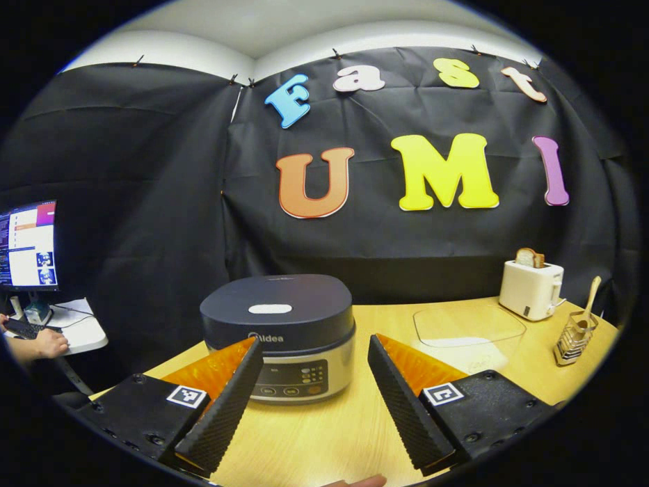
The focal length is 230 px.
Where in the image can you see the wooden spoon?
[593,289]

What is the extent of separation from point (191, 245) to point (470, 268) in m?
1.013

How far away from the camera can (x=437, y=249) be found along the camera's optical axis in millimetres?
605

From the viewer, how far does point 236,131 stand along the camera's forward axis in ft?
2.949

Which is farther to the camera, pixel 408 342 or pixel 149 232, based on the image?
pixel 149 232

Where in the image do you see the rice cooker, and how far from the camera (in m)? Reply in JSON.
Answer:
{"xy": [277, 335], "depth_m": 0.197}

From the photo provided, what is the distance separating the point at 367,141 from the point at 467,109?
1.338ft

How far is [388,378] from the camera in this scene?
0.093 m

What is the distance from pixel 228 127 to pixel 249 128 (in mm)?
126

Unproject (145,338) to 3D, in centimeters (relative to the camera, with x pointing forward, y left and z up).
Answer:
(57.8, 70.8, -42.6)

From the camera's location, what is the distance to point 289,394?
20.5cm

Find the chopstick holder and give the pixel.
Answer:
(574, 337)

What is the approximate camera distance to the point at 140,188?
0.599m

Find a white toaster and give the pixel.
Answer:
(531,288)

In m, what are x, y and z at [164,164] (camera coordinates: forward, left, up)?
(0.667, 0.647, 0.369)

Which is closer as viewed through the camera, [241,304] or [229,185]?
[241,304]

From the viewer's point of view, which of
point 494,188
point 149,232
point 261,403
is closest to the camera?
point 261,403

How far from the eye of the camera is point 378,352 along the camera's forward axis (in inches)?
4.69

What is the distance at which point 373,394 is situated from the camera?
0.824 feet

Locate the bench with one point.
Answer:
[321, 433]

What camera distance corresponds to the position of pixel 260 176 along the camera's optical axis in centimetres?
83.6

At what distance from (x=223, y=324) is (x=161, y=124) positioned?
0.999 metres
